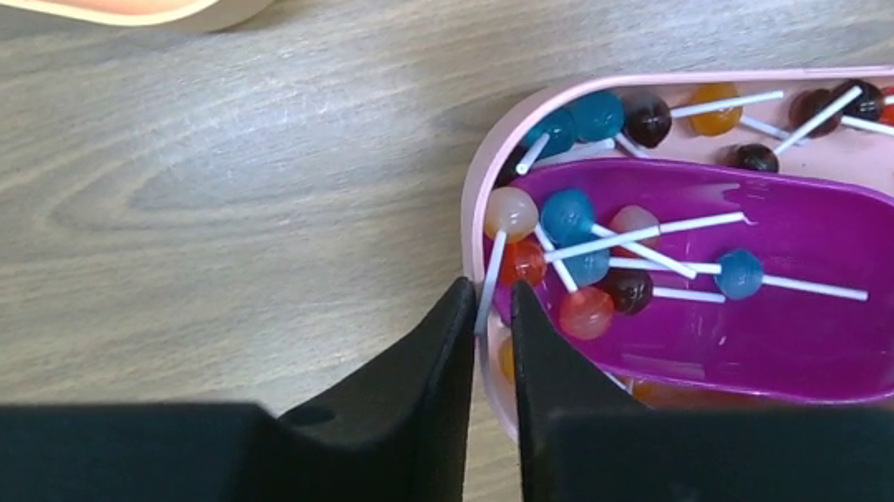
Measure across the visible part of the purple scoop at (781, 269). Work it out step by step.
Physical size: about 5.7 cm
Edge pixels: (765, 393), (793, 178)
Size in pixels = sqrt((793 - 765)^2 + (393 - 178)^2) = 217 px
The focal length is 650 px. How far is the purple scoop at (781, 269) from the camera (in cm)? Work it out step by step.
Depth = focal length * physical size / size in pixels = 650 * 5.7 / 217 = 17.1 cm
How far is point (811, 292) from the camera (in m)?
0.181
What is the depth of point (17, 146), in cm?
19.0
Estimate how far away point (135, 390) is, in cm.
20.7
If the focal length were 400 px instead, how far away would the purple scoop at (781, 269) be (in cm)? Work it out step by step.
Depth = focal length * physical size / size in pixels = 400 * 5.7 / 217 = 10.5 cm
